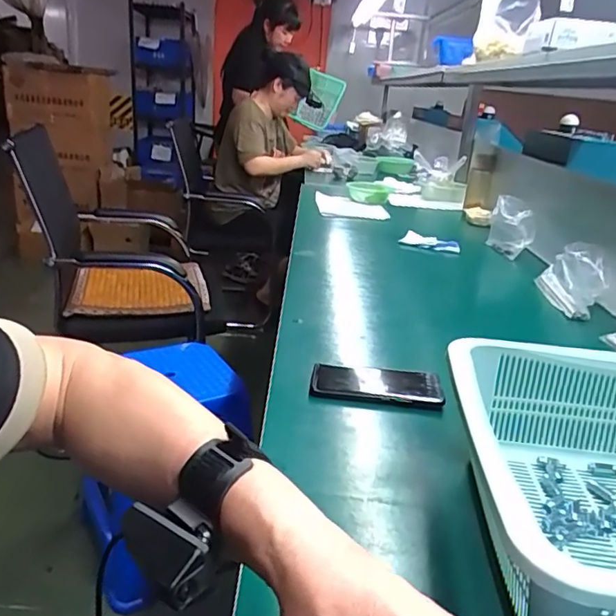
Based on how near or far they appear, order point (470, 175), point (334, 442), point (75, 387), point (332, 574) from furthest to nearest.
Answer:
point (470, 175)
point (334, 442)
point (75, 387)
point (332, 574)

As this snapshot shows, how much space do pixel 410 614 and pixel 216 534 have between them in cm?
11.2

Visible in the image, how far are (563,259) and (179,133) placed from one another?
5.931 feet

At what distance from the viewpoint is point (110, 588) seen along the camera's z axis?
47.78 inches

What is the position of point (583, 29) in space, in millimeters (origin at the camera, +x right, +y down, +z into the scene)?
(528, -533, 1053)

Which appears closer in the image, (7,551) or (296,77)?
(7,551)

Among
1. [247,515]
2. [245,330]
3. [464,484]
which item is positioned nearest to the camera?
[247,515]

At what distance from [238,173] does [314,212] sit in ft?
2.816

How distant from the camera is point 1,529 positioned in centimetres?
143.5

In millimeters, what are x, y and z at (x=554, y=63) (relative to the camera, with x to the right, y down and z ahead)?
(450, -445, 1002)

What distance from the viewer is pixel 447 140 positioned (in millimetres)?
2347

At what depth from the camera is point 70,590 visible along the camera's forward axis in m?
1.289

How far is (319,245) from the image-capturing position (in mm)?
1351

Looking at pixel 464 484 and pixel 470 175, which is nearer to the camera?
pixel 464 484

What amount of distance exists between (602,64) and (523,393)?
60.4 cm

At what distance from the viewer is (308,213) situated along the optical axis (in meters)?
1.644

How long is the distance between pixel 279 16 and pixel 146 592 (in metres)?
2.368

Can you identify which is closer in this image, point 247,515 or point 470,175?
point 247,515

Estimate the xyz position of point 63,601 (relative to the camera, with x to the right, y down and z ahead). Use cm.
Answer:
(-56.4, 67.7, 126.3)

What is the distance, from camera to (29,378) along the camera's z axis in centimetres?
34.2

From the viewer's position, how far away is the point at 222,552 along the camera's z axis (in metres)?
0.304

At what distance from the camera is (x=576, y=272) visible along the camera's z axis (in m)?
1.099

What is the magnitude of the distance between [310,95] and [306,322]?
183.5 cm
